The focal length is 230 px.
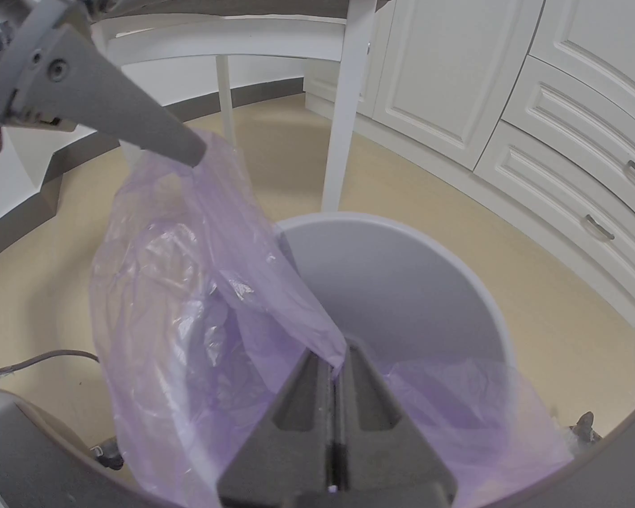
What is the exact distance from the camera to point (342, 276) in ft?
0.842

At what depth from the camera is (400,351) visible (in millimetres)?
268

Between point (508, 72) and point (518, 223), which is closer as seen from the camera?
point (508, 72)

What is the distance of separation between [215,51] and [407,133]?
0.671m

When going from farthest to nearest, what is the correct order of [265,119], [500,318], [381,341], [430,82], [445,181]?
[265,119], [445,181], [430,82], [381,341], [500,318]

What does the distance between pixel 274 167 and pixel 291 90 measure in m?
0.740

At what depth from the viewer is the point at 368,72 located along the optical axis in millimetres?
632

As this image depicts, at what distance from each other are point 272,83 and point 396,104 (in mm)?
693

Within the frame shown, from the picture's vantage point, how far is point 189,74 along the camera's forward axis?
2.296 ft

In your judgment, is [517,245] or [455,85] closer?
[455,85]

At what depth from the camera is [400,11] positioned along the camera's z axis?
42.5cm

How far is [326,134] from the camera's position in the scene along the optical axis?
0.813 m

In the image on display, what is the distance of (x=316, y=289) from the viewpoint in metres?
0.271

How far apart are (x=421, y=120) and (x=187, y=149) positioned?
0.754 meters

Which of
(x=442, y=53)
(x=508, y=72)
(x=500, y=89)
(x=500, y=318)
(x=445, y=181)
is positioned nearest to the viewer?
(x=500, y=318)

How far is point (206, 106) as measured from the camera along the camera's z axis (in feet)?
2.756

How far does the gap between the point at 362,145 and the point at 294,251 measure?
0.714m

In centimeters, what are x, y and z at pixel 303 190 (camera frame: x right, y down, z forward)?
(-3.8, -16.4, 59.3)

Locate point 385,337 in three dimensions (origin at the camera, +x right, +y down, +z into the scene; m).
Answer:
(0.086, 0.109, 0.288)

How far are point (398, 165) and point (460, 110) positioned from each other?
269mm

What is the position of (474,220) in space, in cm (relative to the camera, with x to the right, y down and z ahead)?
(45.0, -8.6, 57.8)

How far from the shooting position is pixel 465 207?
2.003ft

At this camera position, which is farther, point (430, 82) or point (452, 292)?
point (430, 82)
